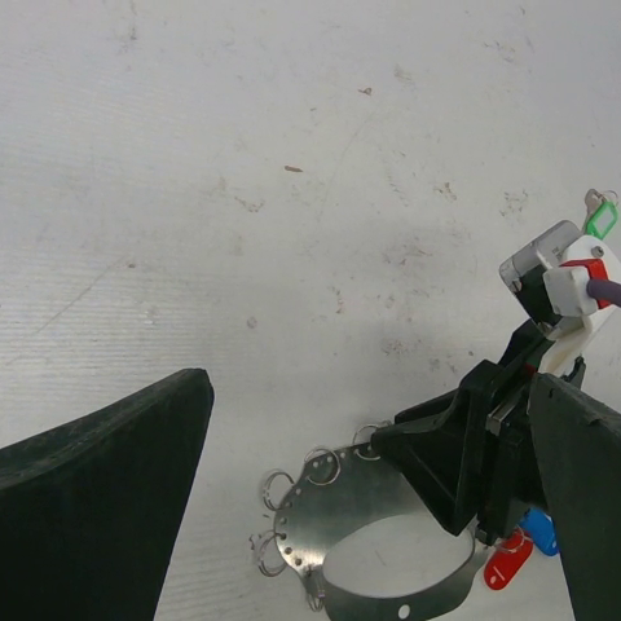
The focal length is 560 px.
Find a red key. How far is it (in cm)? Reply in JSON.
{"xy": [506, 562], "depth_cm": 40.4}
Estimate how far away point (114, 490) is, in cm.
9.8
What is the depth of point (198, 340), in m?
0.333
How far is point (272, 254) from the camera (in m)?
0.363
